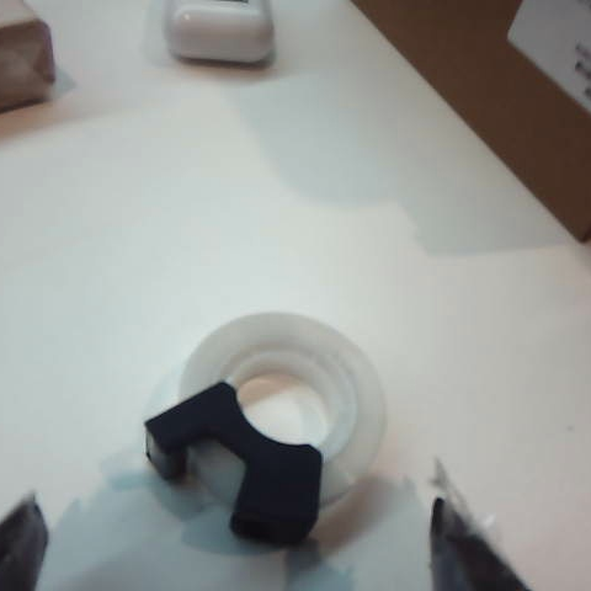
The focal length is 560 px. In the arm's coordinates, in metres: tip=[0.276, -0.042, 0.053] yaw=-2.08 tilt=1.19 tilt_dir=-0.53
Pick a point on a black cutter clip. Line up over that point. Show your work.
Black cutter clip: at (282, 478)
Where the gripper would land: (233, 566)
Error right in the image ≈ 0.008 m
Error up in the image ≈ 0.014 m
Image right, in the arm's axes = (cos(yaw), sin(yaw)) = (cos(-2.08), sin(-2.08)) = (-0.487, -0.873)
Image up, in the arm's axes = (-sin(yaw), cos(yaw)) = (0.873, -0.487)
Move = error right · image right + error up · image up = 0.008 · (-0.487, -0.873) + 0.014 · (0.873, -0.487) = (0.008, -0.014) m
Goal = tip + move = (0.276, -0.042) + (0.008, -0.014) = (0.284, -0.056) m
Distance to move = √(0.008² + (-0.014)²) = 0.016 m
Lined up before the move (within 0.02 m)? 0.016 < 0.02, so yes
